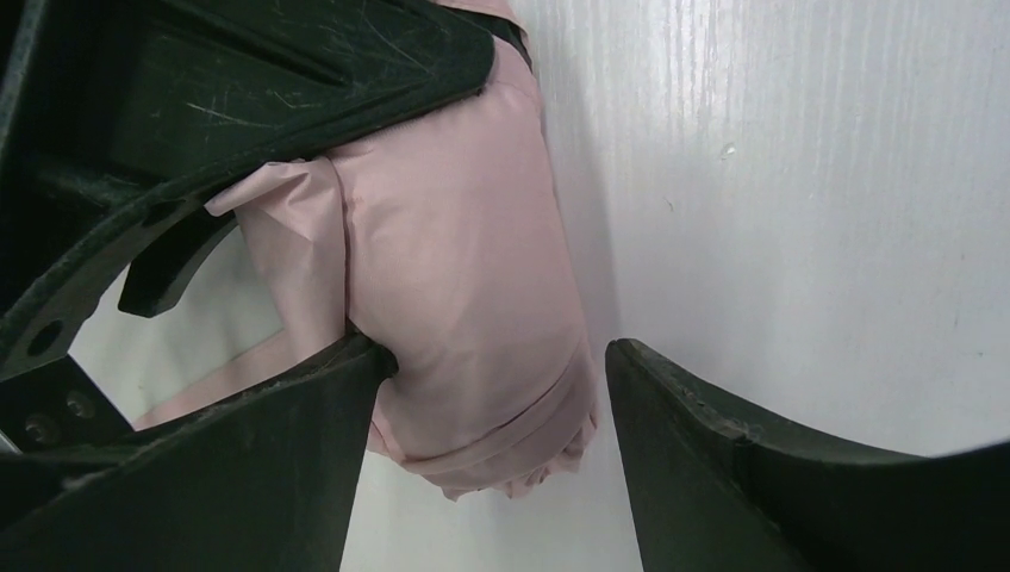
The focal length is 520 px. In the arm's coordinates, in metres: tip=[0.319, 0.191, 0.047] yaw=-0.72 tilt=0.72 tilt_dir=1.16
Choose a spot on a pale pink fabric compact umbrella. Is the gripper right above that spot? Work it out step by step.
Pale pink fabric compact umbrella: pixel (405, 232)
Where the gripper would land: (492, 346)
Error right in the picture ≈ -0.014 m
Error up in the picture ≈ 0.036 m
Picture right, in the arm's axes = (cos(yaw), sin(yaw)) = (cos(-0.72), sin(-0.72)) = (0.752, -0.659)
Picture up, in the arm's axes = (-sin(yaw), cos(yaw)) = (0.659, 0.752)
Move = error right * picture right + error up * picture up = -0.014 * (0.752, -0.659) + 0.036 * (0.659, 0.752) = (0.013, 0.036) m
Goal = tip + move = (0.319, 0.191) + (0.013, 0.036) = (0.332, 0.227) m
Length of the move = sqrt(0.013^2 + 0.036^2) = 0.038 m
Lined up (within 0.02 m)? 0.038 >= 0.02, so no
